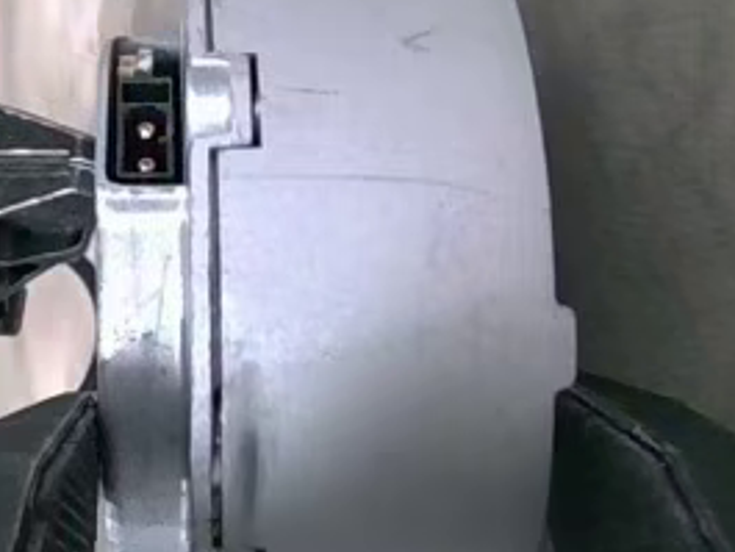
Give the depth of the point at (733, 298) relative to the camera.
9.6 centimeters
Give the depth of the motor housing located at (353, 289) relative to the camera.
8.5 centimeters
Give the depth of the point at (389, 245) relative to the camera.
8.7 centimeters
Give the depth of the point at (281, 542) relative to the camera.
8.5 centimeters
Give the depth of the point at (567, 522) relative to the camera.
9.3 centimeters
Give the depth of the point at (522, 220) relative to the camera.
9.0 centimeters
